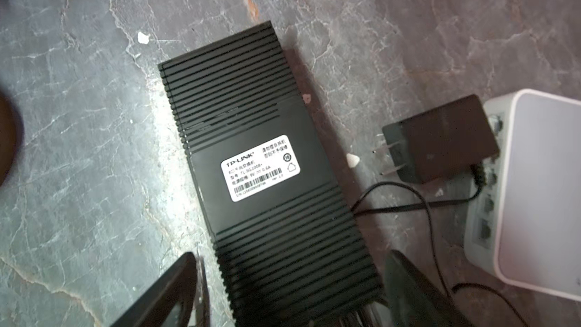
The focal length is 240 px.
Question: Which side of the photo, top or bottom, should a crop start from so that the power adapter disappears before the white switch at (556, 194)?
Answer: Top

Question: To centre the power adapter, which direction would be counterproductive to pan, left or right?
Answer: Left

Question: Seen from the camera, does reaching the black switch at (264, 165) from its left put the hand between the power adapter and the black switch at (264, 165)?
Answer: No

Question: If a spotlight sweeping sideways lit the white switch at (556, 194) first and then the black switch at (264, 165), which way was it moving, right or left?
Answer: Left

